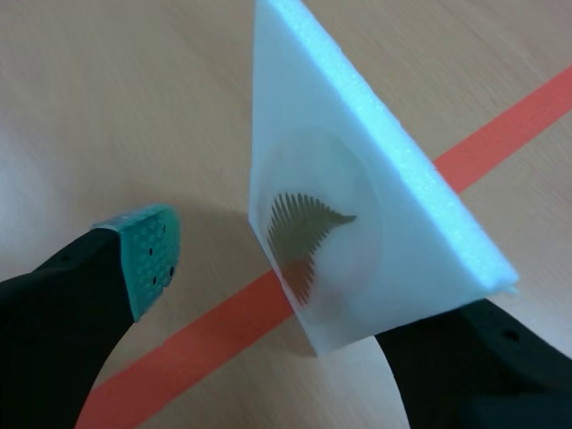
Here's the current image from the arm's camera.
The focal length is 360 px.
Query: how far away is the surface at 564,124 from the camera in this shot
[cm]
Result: 20.1 centimetres
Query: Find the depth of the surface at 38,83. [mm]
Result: 187 millimetres
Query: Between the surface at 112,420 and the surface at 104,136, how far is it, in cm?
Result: 12.5 centimetres
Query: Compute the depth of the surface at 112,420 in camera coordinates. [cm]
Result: 13.3 centimetres
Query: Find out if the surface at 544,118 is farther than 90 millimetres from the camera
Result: yes
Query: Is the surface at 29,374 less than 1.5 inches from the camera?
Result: no
